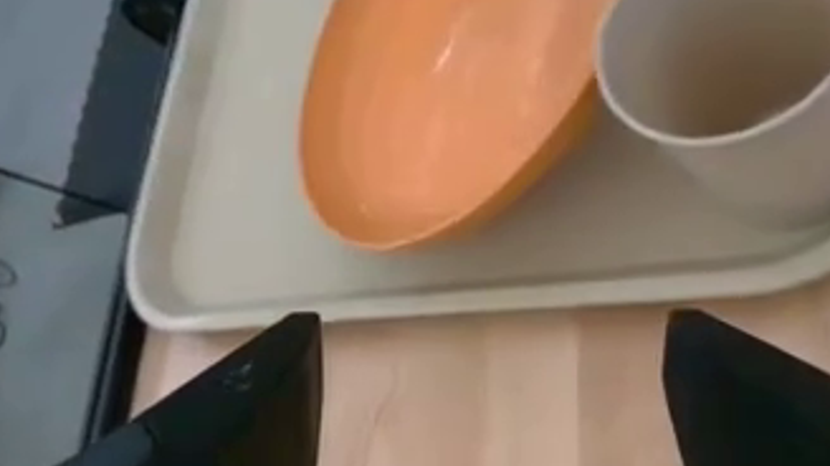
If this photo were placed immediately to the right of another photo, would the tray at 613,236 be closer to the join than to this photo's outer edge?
no

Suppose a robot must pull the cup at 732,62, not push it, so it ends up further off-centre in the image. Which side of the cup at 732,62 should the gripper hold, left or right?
right

